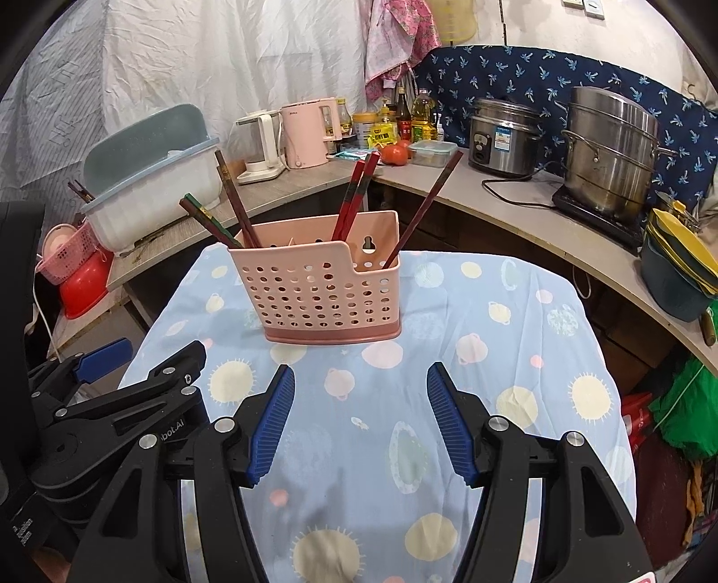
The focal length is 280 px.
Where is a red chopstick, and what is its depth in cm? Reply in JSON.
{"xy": [360, 163], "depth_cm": 20.8}
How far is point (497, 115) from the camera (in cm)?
64.5
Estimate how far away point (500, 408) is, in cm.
25.7
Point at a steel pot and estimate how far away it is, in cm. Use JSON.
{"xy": [505, 140], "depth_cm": 67.4}
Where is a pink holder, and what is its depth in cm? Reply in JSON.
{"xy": [315, 290], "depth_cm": 30.5}
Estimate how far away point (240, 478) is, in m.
0.060
